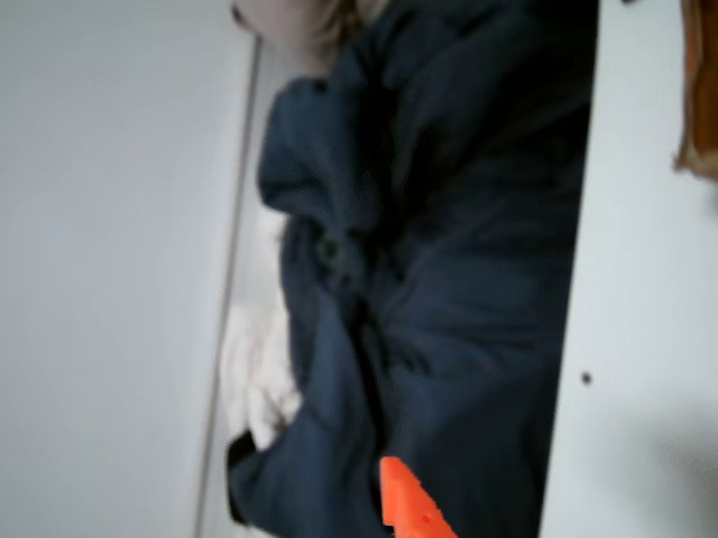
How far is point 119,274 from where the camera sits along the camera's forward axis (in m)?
0.918

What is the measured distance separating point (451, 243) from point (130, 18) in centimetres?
89.6

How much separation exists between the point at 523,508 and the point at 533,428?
75 mm

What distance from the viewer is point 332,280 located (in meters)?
0.755

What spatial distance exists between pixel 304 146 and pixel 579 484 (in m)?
0.539

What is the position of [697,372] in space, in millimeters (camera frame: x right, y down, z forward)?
(177, 51, 200)

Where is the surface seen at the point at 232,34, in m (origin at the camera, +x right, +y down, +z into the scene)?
(-0.284, -0.556, 0.901)

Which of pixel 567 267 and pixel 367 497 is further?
pixel 367 497

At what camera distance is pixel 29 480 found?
90.2 centimetres

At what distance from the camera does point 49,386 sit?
0.893 metres

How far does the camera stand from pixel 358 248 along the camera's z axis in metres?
0.599

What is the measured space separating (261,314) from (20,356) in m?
0.533

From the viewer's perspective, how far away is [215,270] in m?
0.990

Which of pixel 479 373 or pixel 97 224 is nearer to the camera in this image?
pixel 479 373

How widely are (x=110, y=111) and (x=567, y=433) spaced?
3.348 feet

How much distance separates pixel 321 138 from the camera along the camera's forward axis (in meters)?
0.551

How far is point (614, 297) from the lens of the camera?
0.248 m

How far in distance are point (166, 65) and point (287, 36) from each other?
30.0cm

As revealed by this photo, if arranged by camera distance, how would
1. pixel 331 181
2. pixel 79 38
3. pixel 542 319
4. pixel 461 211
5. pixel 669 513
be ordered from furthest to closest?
pixel 79 38 > pixel 331 181 > pixel 461 211 > pixel 542 319 > pixel 669 513

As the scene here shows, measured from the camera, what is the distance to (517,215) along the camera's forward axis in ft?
1.249

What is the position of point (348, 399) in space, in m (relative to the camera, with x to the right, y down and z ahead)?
(-0.010, 0.163, 0.510)

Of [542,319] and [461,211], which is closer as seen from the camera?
[542,319]

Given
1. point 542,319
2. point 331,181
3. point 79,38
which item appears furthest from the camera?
point 79,38
